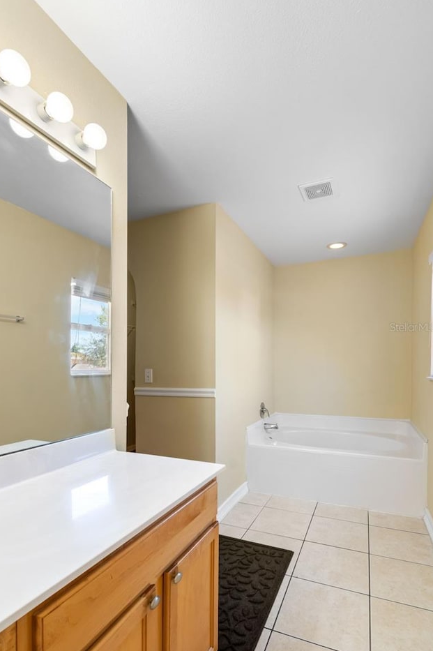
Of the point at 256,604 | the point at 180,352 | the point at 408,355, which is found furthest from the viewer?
the point at 408,355

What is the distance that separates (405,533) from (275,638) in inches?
55.2

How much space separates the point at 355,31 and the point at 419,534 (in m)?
2.94

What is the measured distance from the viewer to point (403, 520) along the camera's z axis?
8.71 ft

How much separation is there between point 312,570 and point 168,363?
167cm

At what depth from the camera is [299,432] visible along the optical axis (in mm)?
3949

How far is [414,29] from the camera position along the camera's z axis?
1.31 meters

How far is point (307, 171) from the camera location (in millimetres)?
2276

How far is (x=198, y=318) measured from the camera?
273 centimetres

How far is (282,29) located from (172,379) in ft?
7.30

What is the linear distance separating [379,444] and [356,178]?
2645 millimetres

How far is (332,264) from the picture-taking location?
4.19 m

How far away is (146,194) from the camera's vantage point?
256 cm

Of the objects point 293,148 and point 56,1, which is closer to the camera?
point 56,1

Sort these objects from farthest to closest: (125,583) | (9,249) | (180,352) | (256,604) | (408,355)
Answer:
(408,355) > (180,352) > (256,604) > (9,249) > (125,583)

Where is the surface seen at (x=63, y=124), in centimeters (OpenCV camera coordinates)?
(-58, -76, 132)

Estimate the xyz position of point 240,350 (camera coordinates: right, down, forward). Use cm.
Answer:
(23, 23, 323)

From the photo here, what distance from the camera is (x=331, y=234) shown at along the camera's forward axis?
336cm

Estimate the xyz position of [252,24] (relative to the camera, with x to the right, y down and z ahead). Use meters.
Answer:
(0.13, -1.12, 1.30)

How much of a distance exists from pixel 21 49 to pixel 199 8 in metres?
0.63

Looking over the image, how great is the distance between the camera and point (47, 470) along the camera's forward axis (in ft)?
3.92

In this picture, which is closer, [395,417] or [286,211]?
[286,211]

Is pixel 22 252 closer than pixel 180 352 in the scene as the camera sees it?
Yes
